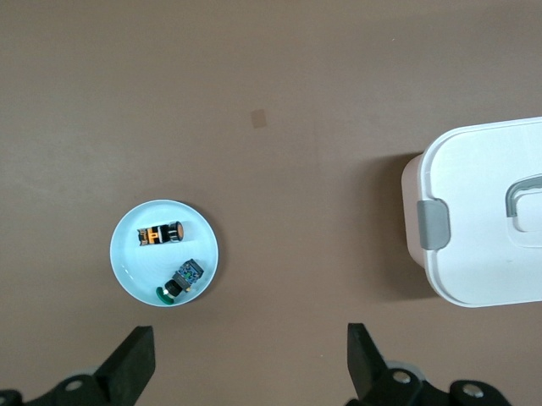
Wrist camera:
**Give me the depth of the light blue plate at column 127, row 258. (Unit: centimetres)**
Looks like 57.5 centimetres.

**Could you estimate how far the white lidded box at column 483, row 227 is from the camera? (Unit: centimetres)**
The depth is 41.6 centimetres.

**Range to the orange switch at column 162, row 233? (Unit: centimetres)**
53.6 centimetres or so.

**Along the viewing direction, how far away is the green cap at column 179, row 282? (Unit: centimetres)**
Its depth is about 54.7 centimetres.

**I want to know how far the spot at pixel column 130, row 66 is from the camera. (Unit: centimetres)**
55.8 centimetres, roughly.

